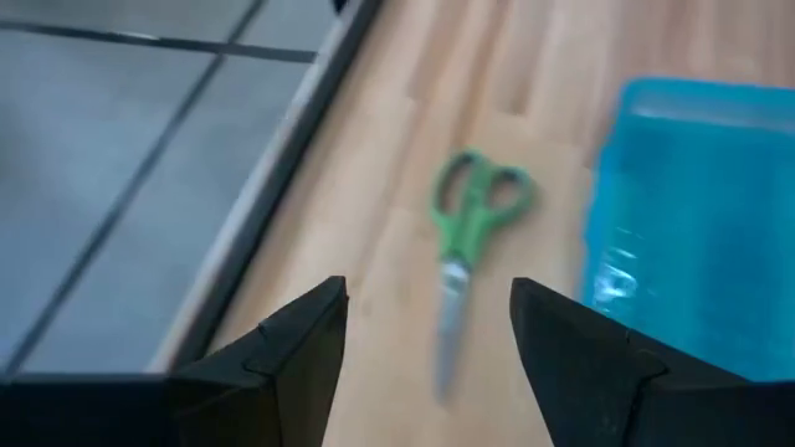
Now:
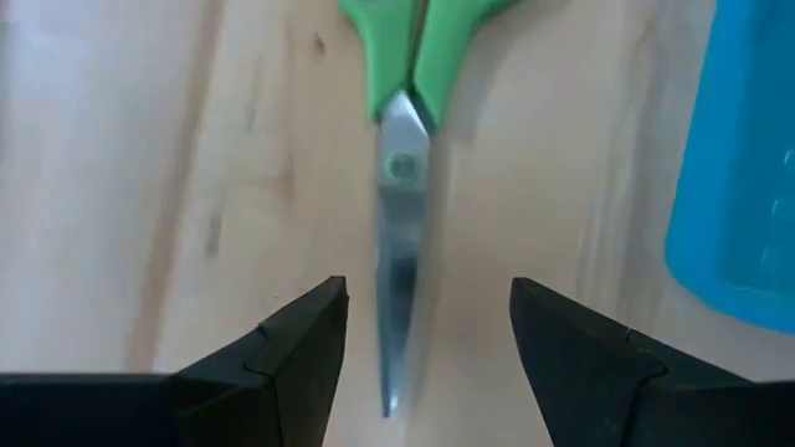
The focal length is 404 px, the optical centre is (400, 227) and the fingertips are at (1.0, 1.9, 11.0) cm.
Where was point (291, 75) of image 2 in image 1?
[410, 245]
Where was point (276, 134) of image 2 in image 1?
[400, 269]
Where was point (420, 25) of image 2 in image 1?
[466, 227]
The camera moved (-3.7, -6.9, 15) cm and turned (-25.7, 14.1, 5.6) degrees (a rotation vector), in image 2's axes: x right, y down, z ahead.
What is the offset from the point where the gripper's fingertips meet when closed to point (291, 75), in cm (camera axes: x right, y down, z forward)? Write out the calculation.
Match in image 1: (410, 245)
Lens distortion: small, but the shift is too small to rely on once the turn is undone
Depth by eye: about 13.2 cm
Right of the camera = (x - centre x) * depth / focal length = (291 - 400) * 13.2 / 404 = -3.6 cm
Down from the camera = (y - centre y) * depth / focal length = (75 - 227) * 13.2 / 404 = -5.0 cm
From the fingertips = (right, down, depth) - fingertips = (-3.6, -5.0, 13.2) - (1.0, 1.9, 11.0) = (-4.6, -6.9, 2.2) cm
Between the fingers? no
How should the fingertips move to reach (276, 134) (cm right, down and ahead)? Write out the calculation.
Match in image 1: (400, 269)
Lens distortion: small
With the camera's turn undone = (400, 269) rotated by (25.7, -14.1, -5.6) degrees = (289, 85)
Disparity in y = 85 - 134 = -49 px
Pixels from centre = 85 - 227 = -142 px
Depth = (focal length * move down - pixels from centre * move ahead) / disparity = (404 * (-6.9) - (-142) * 15) / (-49) = (-2787.6 - (-2130)) / (-49) = -657.6 / (-49) = 13.4 cm
Right of the camera = (x - centre x) * depth / focal length = (276 - 400) * 13.4 / 404 = -4.1 cm
Down from the camera = (y - centre y) * depth / focal length = (134 - 227) * 13.4 / 404 = -3.1 cm
From the fingertips = (right, down, depth) - fingertips = (-4.1, -3.1, 13.4) - (1.0, 1.9, 11.0) = (-5.1, -5.0, 2.4) cm
Between the fingers? no
